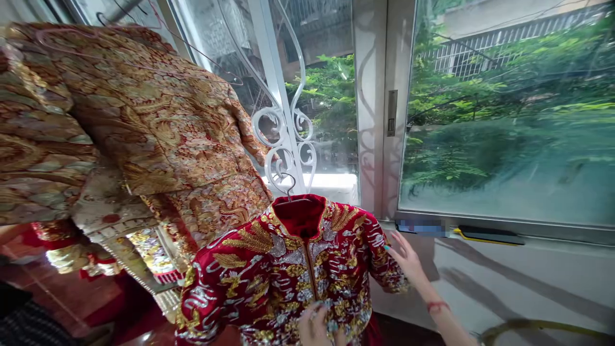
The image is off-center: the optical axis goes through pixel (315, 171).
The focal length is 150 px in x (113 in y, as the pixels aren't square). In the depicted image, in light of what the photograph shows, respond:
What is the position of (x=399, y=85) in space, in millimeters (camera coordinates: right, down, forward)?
(252, -343, 464)

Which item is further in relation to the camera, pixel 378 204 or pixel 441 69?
pixel 441 69

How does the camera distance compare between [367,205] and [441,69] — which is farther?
[441,69]

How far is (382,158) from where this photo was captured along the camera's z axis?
0.583 m

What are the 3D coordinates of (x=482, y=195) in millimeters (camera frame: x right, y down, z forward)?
(614, 118, 568)

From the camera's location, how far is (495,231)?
622mm

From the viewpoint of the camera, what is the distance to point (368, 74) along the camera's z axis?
47.0 cm

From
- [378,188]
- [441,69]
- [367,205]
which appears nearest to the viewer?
[378,188]

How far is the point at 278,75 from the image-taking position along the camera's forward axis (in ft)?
0.984

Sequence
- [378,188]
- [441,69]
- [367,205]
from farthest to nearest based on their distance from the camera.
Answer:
[441,69]
[367,205]
[378,188]

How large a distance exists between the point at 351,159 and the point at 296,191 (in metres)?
0.338

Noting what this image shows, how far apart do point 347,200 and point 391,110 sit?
74.9 centimetres

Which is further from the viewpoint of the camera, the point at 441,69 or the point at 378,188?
the point at 441,69

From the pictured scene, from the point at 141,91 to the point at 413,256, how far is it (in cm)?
82.4

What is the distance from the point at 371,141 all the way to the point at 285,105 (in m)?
0.363

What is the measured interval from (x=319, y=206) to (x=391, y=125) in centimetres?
43.0

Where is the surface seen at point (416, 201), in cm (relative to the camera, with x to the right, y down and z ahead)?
(42.4, 16.9, 64.9)

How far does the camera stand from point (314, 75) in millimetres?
2633

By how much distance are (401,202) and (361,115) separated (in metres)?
0.507

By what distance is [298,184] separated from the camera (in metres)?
0.404

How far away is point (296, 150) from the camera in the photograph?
377 millimetres

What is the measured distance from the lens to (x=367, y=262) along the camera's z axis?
45.3 centimetres

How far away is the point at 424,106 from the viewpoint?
2.122 metres
